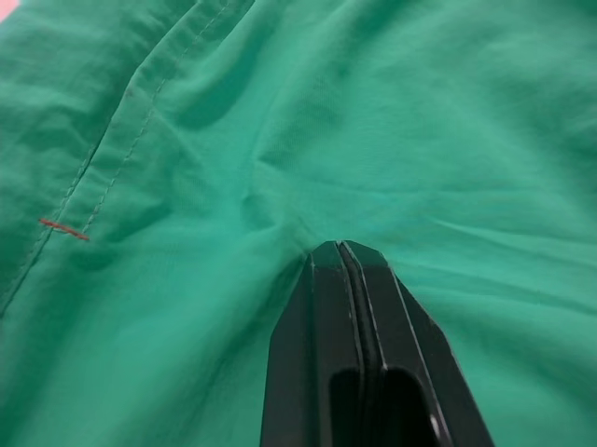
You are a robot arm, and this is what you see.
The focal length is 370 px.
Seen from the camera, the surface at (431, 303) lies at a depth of 8.6 centimetres.
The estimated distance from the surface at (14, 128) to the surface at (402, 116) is 10.2 centimetres.
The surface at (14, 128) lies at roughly 8.9 centimetres from the camera.
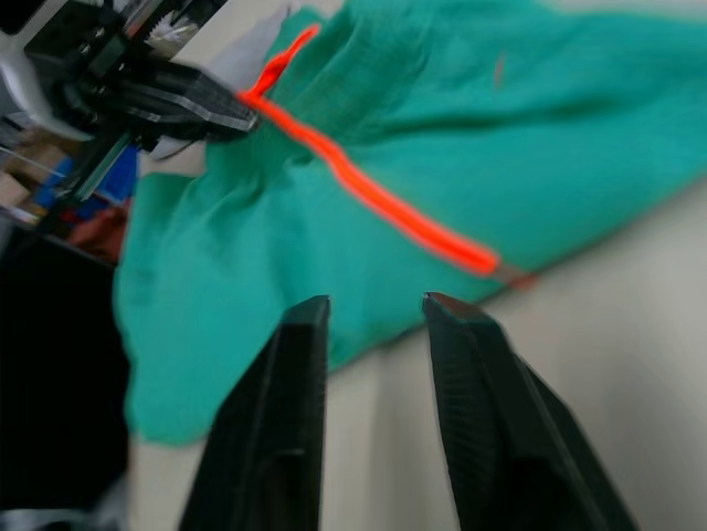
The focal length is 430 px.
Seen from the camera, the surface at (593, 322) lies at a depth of 11.5 centimetres.
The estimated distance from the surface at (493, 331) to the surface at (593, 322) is 5.8 centimetres.
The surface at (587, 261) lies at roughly 12.3 centimetres from the camera.
